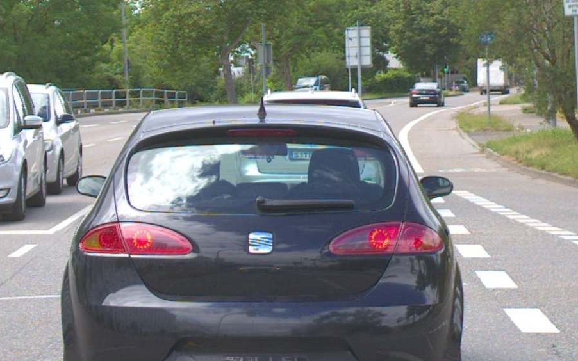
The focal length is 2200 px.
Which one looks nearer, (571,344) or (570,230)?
(571,344)

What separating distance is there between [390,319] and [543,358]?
174 inches

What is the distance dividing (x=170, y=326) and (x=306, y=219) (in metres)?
0.98

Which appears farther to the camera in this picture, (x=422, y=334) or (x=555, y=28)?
(x=555, y=28)

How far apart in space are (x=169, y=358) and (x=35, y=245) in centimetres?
1339

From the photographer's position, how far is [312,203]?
10078 millimetres

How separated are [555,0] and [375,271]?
3096 cm

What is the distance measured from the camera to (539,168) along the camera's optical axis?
1469 inches

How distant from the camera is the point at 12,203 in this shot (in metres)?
24.4

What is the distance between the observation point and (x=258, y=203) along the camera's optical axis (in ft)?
30.3

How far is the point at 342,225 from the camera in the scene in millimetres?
8662

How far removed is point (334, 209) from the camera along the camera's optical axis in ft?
30.1

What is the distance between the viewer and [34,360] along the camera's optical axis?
1268 cm

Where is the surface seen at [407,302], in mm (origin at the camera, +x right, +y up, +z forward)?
(464, -476, 8644)

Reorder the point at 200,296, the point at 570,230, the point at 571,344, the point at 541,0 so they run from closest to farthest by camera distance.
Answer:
1. the point at 200,296
2. the point at 571,344
3. the point at 570,230
4. the point at 541,0

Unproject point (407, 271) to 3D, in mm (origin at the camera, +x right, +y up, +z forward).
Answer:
(465, -356, 8674)

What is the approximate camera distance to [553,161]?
37.2 metres

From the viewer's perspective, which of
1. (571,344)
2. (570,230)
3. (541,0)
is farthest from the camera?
(541,0)

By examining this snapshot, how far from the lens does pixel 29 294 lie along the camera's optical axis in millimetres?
16584

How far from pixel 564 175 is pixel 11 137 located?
12.3 metres

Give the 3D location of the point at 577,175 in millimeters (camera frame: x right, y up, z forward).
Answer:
(4426, 84, 33775)

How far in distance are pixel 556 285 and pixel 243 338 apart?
363 inches
